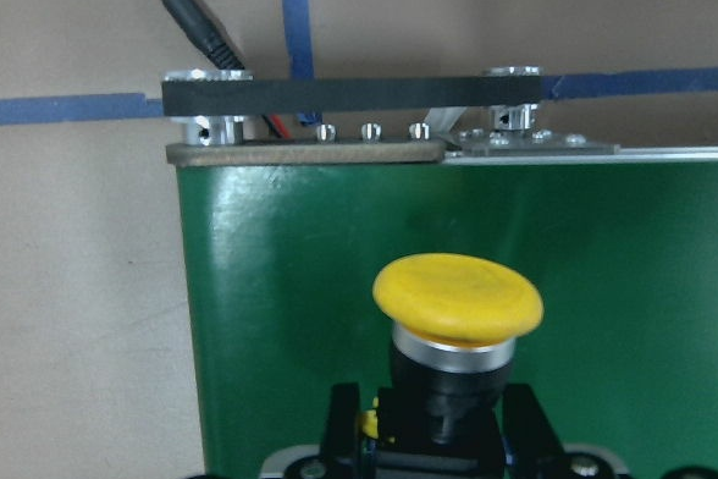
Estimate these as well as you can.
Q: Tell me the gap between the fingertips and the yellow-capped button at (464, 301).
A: Approx. 49 millimeters
